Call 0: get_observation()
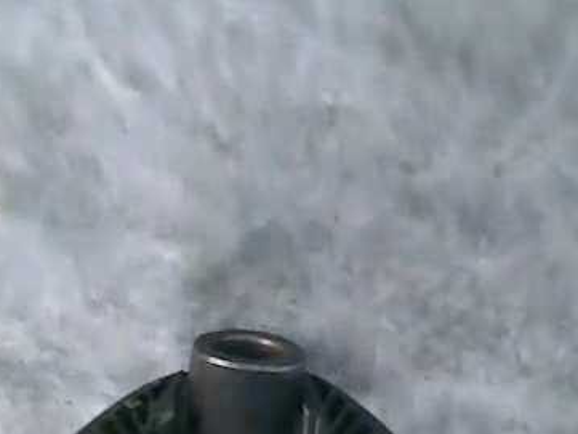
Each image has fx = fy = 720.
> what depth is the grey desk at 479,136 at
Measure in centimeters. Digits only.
11.0
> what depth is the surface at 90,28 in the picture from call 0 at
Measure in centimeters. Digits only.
10.7
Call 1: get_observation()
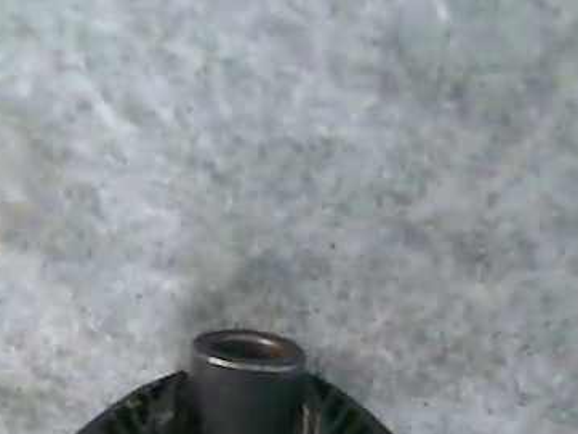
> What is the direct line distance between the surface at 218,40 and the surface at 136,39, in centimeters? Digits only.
1.2
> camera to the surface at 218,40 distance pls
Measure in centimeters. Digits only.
10.7
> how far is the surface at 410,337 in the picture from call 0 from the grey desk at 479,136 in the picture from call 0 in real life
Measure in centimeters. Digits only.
3.4
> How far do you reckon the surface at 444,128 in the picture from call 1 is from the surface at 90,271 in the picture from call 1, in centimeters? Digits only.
6.0
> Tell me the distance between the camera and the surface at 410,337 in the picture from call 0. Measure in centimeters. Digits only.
11.9
